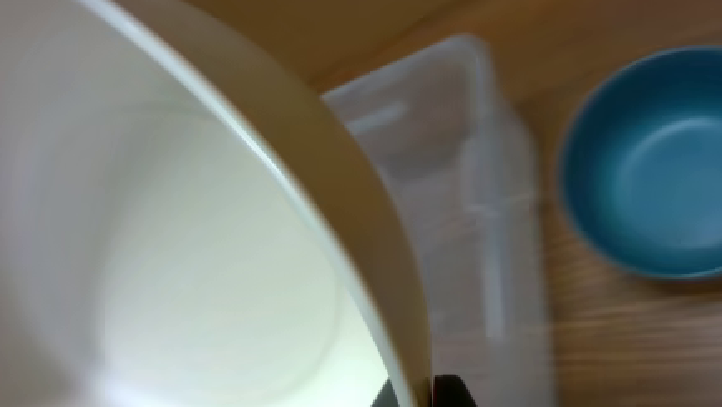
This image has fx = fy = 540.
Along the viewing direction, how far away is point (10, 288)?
0.166 m, roughly.
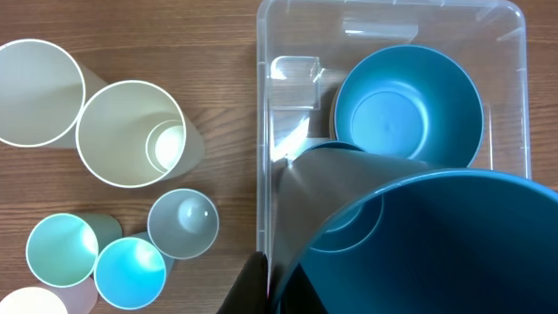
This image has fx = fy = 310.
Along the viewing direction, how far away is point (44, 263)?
0.331 m, roughly.
